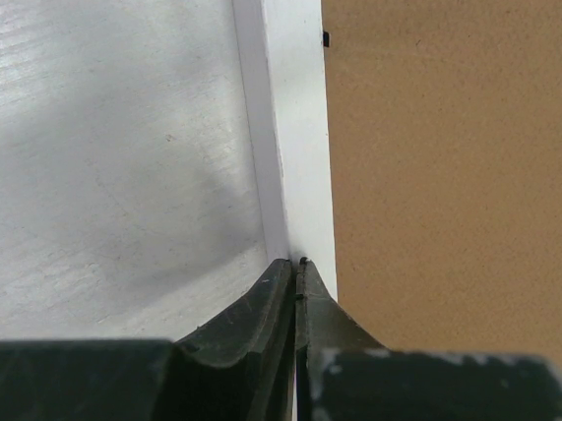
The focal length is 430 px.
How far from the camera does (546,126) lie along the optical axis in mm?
177

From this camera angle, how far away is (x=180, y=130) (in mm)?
141

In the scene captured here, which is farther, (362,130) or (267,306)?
(362,130)

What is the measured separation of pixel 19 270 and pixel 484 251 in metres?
0.187

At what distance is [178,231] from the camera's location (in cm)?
15.3

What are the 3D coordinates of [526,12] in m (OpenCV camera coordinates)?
(0.092, -0.074, 0.153)

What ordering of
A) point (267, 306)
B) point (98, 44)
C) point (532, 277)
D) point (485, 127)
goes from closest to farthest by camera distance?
point (267, 306) < point (98, 44) < point (485, 127) < point (532, 277)

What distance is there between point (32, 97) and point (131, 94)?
0.084ft

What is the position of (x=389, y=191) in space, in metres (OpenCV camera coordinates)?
(0.043, -0.008, 0.166)

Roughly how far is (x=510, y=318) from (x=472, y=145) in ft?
0.355

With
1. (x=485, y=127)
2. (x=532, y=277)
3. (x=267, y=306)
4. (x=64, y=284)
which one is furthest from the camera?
(x=532, y=277)

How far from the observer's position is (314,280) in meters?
0.116

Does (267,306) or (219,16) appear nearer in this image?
(267,306)

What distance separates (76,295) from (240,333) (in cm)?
9.0

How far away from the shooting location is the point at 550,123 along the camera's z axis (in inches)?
6.97

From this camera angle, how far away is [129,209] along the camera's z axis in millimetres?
144

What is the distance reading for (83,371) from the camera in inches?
1.29

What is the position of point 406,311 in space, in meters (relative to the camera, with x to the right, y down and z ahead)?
(0.059, 0.047, 0.195)

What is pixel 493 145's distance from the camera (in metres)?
0.173

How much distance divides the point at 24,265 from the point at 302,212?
0.089 meters

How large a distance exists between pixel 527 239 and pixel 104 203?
0.615 ft

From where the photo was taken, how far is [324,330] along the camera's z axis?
82mm

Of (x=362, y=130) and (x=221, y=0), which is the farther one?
(x=362, y=130)
